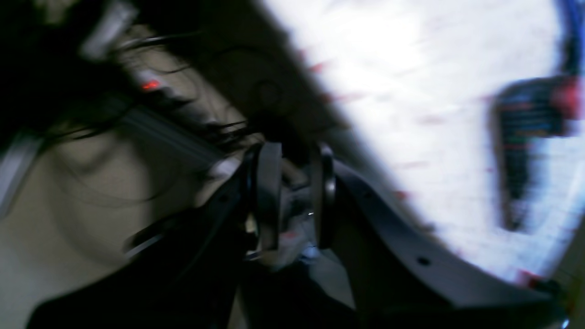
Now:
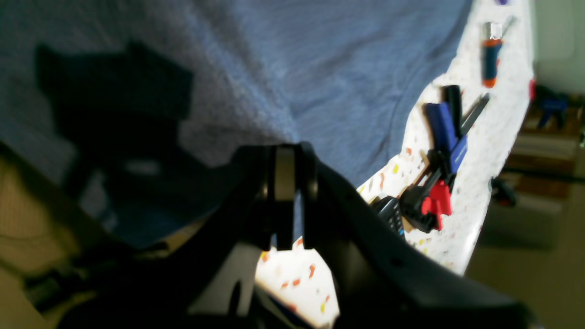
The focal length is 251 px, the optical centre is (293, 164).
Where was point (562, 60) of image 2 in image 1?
out of view
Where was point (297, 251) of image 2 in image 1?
[405, 133]
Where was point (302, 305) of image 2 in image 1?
[411, 197]
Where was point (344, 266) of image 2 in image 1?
on the gripper
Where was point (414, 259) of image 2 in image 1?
on the gripper
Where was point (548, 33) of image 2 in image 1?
out of view
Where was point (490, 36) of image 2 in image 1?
out of view
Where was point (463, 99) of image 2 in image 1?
out of view
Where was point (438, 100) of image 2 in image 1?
out of view
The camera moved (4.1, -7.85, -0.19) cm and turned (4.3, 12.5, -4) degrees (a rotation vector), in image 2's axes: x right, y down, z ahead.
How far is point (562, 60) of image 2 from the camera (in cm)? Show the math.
Match in image 1: out of view, so can't triangulate
Depth ≈ 57.0 cm
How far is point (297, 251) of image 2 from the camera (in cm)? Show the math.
Match in image 1: (405, 133)
Lens distortion: small
Without the rotation = (405, 133) rotated by (-4.3, -12.5, 4) degrees = (345, 159)
Disparity in y = 159 − 251 = -92 px
Pixels from centre = 159 − 164 = -5 px
Depth = (focal length × move down − pixels from centre × move ahead) ÷ disparity = (251 × (-7.85) − (-5) × (-0.19)) ÷ (-92) = (-1970.35 − 0.95) ÷ (-92) = -1971.3 ÷ (-92) = 21.4 cm
